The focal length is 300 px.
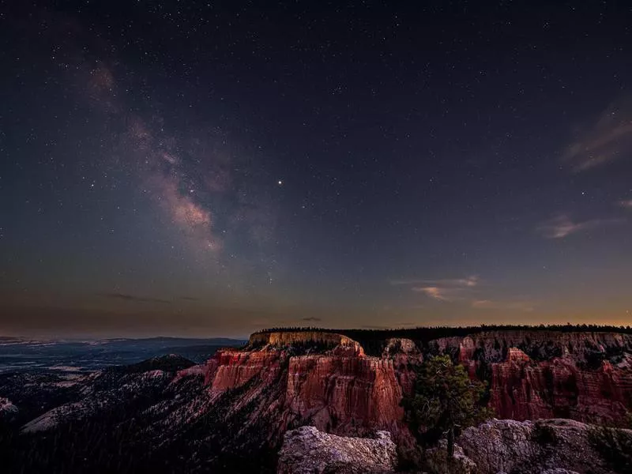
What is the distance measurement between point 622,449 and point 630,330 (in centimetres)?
7030

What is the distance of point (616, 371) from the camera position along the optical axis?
165 feet

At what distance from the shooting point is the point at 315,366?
258 feet

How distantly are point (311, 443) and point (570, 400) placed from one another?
2260 inches

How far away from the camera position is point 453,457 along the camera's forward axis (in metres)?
19.9

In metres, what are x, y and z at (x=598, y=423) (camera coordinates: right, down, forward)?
(20.23, 13.38, 21.31)

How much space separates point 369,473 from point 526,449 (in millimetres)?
12783

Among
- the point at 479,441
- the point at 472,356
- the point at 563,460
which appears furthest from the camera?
the point at 472,356

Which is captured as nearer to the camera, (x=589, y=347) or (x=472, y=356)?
(x=589, y=347)

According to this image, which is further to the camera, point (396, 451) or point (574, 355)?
point (574, 355)

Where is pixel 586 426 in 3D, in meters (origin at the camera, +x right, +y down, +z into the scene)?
(19.69, 13.83, 21.66)

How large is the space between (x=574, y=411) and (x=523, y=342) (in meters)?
20.1

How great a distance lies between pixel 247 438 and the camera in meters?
71.8

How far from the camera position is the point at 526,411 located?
5491 cm

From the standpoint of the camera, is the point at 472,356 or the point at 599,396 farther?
the point at 472,356

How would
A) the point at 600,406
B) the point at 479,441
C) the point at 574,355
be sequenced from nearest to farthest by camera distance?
the point at 479,441, the point at 600,406, the point at 574,355

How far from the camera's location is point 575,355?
59.0 metres

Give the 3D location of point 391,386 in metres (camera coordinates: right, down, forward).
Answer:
(17.48, 34.69, 68.94)

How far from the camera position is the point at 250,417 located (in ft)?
261

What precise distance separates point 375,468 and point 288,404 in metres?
65.3

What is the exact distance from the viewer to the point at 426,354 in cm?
7894

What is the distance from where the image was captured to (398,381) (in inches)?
2835

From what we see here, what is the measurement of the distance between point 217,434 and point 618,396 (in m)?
84.5
